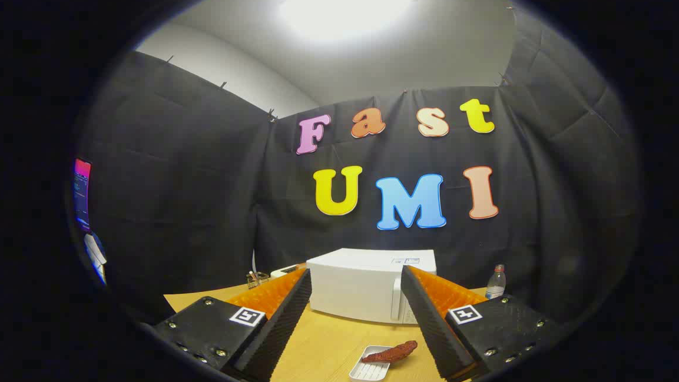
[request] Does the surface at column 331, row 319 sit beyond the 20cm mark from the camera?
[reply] yes
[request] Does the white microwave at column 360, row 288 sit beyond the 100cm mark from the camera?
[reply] no
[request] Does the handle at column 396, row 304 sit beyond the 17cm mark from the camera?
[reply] yes
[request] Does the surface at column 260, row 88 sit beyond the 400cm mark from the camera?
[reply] no
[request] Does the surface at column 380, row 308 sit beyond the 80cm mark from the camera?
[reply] no
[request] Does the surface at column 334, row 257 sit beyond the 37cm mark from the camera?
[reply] yes
